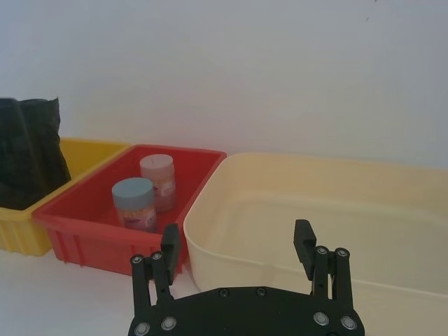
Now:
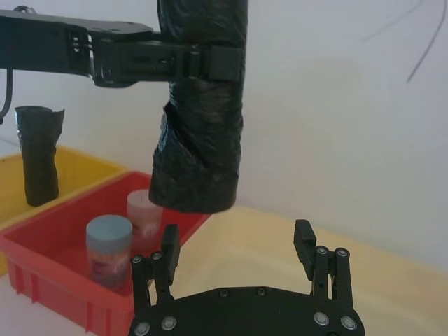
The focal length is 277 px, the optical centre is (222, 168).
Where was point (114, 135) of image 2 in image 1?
[110, 116]
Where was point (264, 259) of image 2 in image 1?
[276, 195]
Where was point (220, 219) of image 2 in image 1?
[229, 167]
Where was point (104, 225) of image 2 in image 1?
[127, 186]
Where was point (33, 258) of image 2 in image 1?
[72, 224]
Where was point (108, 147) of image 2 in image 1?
[107, 129]
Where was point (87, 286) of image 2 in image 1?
[127, 234]
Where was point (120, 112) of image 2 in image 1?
[111, 91]
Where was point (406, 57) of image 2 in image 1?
out of view
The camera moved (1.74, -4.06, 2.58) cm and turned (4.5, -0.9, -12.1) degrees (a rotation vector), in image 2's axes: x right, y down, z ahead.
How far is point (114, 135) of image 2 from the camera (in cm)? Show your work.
In image 1: (110, 116)
Lens distortion: small
Corrected for the turn = (110, 116) rotated by (-4.5, 0.9, 12.1) degrees = (127, 117)
Disparity in y = 117 - 135 = -18 px
Pixels from centre = 117 - 168 = -51 px
Depth = (focal length * move down - pixels from centre * move ahead) / disparity = (277 * (-4.06) - (-51) * 2.58) / (-18) = (-1124.62 - (-131.58)) / (-18) = -993.04 / (-18) = 55.2 cm
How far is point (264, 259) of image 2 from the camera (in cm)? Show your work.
In image 1: (276, 195)
Lens distortion: small
Corrected for the turn = (276, 195) rotated by (-4.5, 0.9, 12.1) degrees = (272, 229)
Disparity in y = 229 - 259 = -30 px
Pixels from centre = 229 - 168 = 61 px
Depth = (focal length * move down - pixels from centre * move ahead) / disparity = (277 * (-4.06) - 61 * 2.58) / (-30) = (-1124.62 - 157.38) / (-30) = -1282 / (-30) = 42.7 cm
